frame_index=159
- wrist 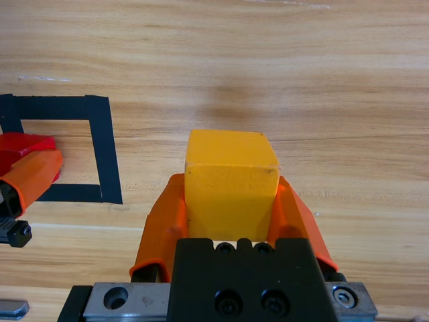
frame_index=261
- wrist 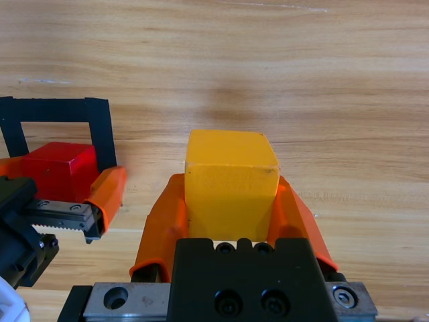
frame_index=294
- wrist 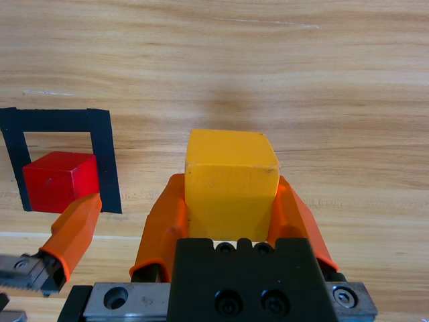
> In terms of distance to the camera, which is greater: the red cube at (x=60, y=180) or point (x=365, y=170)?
Point (x=365, y=170) is more distant.
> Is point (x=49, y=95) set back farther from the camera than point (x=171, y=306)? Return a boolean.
True
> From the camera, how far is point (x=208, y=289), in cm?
It's roughly 6.7 cm from the lens.
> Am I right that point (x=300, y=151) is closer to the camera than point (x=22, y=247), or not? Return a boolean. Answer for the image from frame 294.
True
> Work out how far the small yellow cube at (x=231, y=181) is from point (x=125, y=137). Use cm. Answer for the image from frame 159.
Just about 14.6 cm.
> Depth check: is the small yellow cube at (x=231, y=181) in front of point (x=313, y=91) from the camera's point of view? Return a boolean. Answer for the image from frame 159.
True
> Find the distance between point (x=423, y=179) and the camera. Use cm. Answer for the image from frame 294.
Maybe 23.6 cm.
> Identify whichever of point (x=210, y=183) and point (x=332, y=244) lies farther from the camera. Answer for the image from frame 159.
point (x=332, y=244)
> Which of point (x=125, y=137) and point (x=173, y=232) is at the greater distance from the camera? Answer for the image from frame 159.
The more distant is point (x=125, y=137).
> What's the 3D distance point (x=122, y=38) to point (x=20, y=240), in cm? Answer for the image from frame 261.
Close to 15.4 cm.
